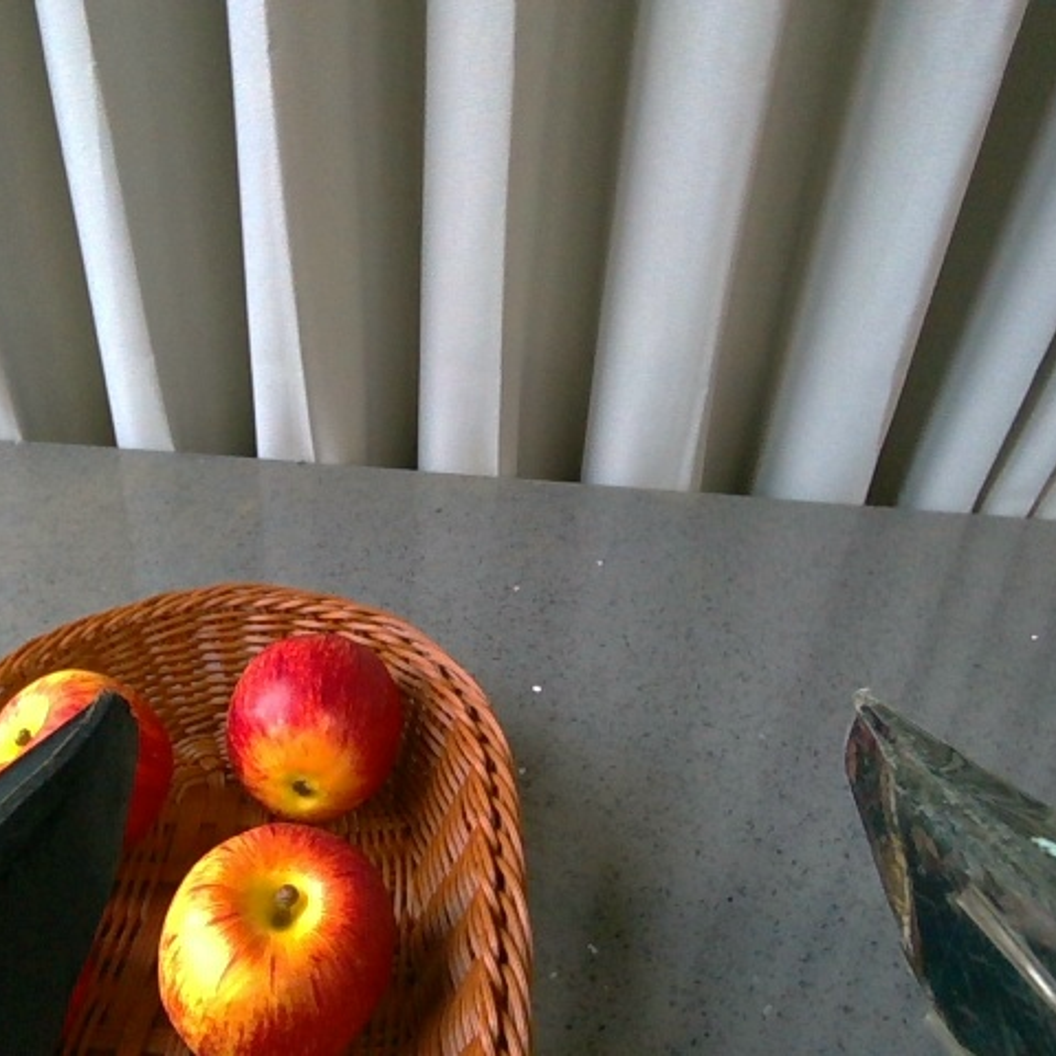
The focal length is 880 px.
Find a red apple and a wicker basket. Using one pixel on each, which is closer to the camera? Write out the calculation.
Red apple: at (280, 922), depth ~ 25.7 cm
Wicker basket: at (441, 834), depth ~ 33.6 cm
Depths: 25.7 < 33.6
Answer: red apple
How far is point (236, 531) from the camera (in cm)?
60.9
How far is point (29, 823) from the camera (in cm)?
7.6
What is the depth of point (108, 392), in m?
0.717
